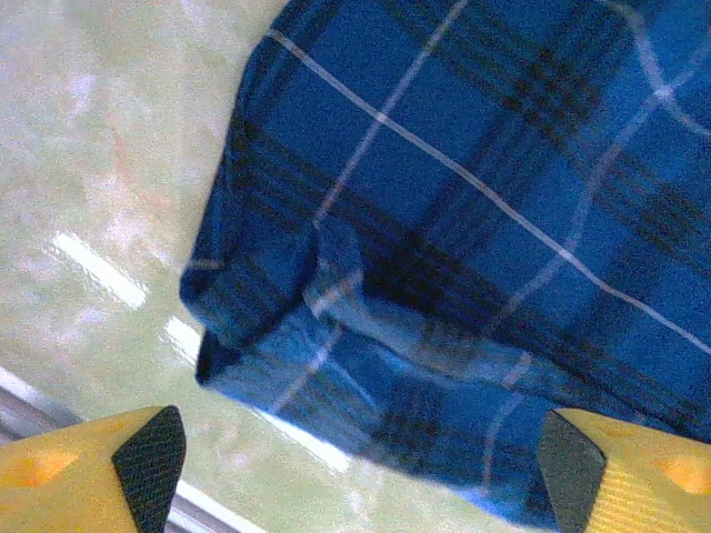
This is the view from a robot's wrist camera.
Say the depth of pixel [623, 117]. Approximately 9.1 in
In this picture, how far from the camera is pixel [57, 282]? Approximately 7.7 in
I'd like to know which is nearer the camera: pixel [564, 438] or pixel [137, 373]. Pixel [564, 438]
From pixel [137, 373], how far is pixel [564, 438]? Approximately 7.9 in
